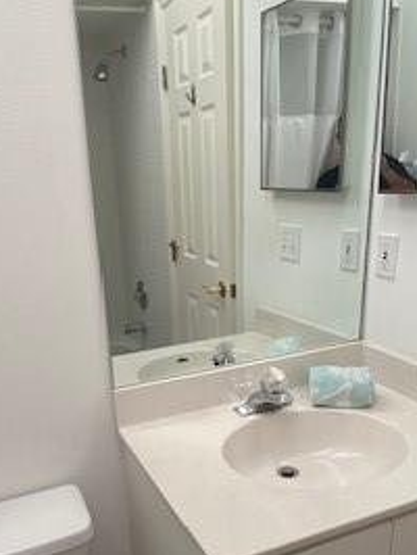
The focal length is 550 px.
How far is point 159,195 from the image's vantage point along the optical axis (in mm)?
1340

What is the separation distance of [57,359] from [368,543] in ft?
2.46

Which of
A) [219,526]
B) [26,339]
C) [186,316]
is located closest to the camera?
[219,526]

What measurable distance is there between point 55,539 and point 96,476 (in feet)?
0.85

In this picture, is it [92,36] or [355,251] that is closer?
[92,36]

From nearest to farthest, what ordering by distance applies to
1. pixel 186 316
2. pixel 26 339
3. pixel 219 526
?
pixel 219 526 → pixel 26 339 → pixel 186 316

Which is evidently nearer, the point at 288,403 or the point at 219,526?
the point at 219,526

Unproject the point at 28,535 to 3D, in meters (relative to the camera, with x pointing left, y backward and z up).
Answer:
(0.38, -1.05, -0.54)

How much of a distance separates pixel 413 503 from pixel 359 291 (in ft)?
2.24

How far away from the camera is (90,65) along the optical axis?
1173 mm

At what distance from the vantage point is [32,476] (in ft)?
4.02

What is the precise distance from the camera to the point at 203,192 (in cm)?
143

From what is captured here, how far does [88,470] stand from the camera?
1.29 metres

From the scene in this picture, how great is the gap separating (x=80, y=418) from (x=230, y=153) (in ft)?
2.49

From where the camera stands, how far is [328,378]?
54.1 inches

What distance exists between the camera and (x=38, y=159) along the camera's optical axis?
113cm

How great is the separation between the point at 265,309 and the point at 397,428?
1.54ft

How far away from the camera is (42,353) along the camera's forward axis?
47.1 inches

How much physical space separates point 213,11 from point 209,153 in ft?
1.00

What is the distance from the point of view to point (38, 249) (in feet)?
3.80

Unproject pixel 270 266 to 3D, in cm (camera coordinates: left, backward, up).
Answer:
(-17, -155, 2)

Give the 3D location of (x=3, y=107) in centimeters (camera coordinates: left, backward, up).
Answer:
(39, -109, 31)
